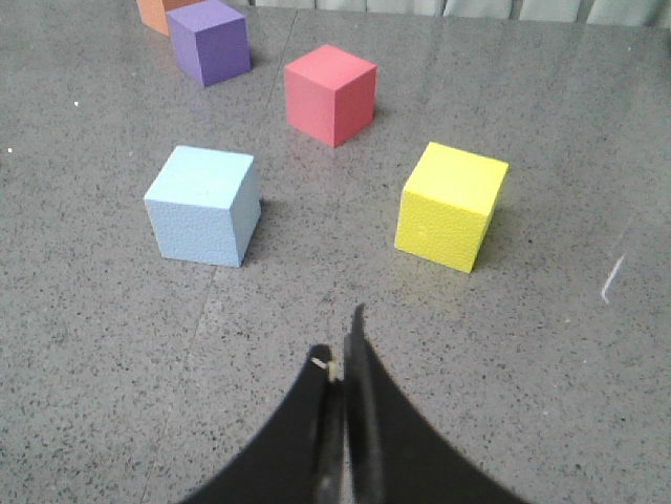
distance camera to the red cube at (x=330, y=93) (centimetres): 44.8
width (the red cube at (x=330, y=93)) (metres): 0.085
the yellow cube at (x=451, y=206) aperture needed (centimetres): 6.1
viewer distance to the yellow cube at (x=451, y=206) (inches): 13.6
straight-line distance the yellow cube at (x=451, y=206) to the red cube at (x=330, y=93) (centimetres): 16.7
